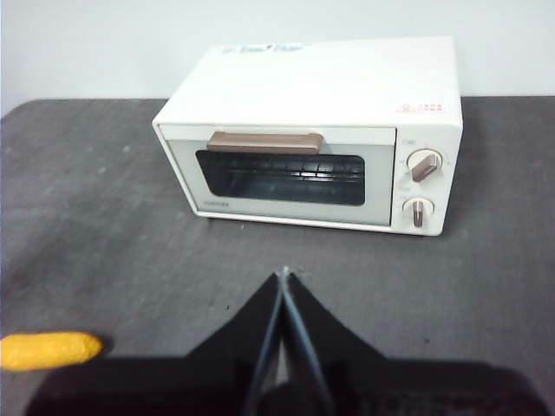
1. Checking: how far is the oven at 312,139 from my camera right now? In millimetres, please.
Approximately 431mm.
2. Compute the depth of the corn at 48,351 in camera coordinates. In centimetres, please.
I'd estimate 46.5cm.
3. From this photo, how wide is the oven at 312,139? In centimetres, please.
Somewhere near 35.5cm.
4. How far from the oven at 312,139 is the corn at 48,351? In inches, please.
Straight line: 15.7in.
